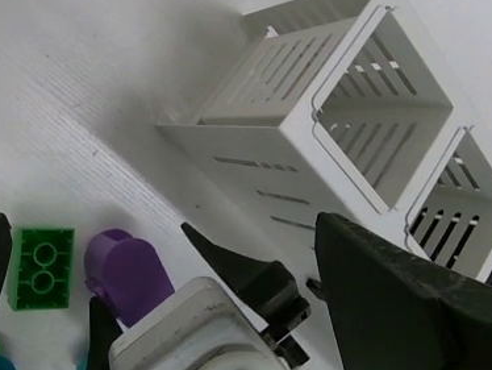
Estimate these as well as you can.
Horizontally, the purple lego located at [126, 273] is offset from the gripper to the left.
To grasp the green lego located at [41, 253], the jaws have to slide left.
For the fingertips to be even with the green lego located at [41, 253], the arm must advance 7 cm.
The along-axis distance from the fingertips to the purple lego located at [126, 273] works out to 6 cm.
